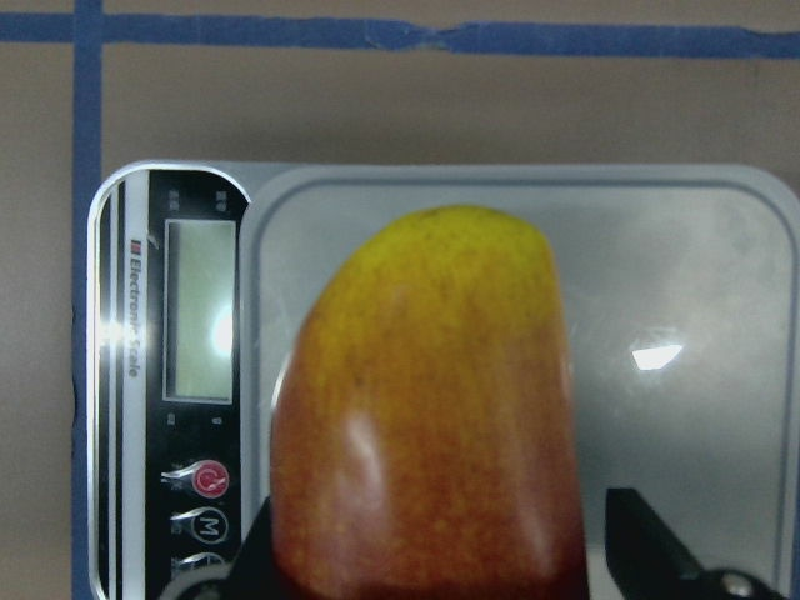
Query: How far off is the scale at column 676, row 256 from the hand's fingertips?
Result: 9.0 centimeters
